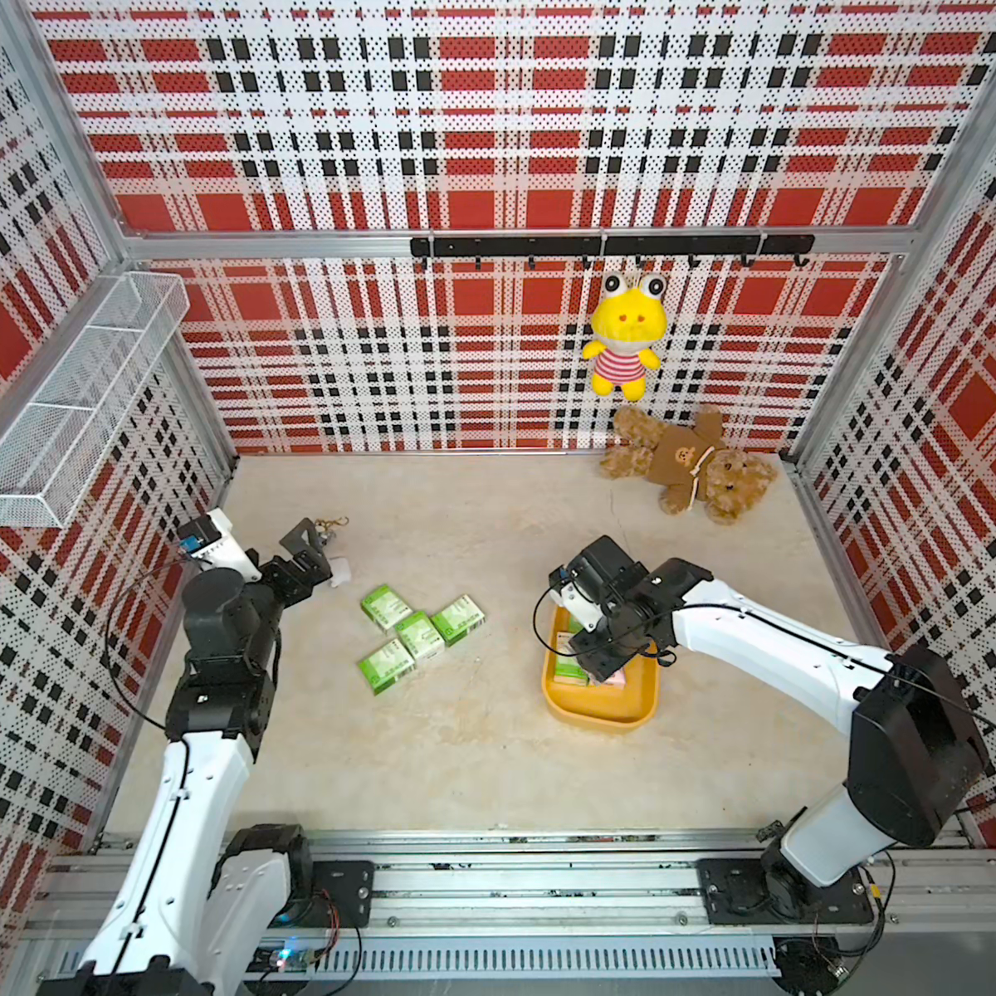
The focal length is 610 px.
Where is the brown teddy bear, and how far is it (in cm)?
(693, 466), 111.4 cm
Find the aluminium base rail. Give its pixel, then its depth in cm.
(461, 909), 74.3 cm
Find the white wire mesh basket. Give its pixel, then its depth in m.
(46, 462), 0.709 m
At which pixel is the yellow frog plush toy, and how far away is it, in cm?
(622, 355), 99.9 cm
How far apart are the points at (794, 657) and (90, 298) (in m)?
0.971
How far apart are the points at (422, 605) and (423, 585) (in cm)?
5.5
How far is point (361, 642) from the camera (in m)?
0.976
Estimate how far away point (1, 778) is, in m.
0.702
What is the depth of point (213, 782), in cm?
49.9
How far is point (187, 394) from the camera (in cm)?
110.2
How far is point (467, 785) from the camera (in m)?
0.845
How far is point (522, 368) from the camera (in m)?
1.138
